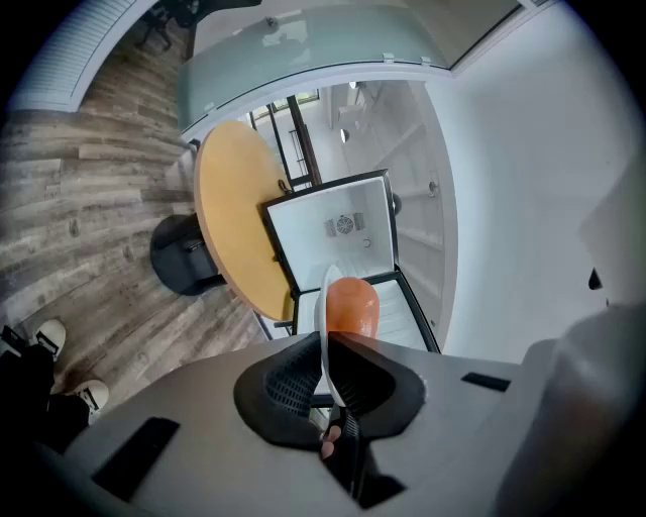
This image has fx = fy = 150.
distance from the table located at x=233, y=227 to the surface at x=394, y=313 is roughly 58 cm
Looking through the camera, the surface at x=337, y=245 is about 81 cm away.
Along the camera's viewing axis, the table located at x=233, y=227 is 40 cm out.
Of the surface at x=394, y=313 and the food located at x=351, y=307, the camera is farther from the surface at x=394, y=313.
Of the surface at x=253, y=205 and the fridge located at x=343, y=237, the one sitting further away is the fridge located at x=343, y=237.
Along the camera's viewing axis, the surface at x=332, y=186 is 48 cm out.
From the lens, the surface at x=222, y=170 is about 38 cm away.
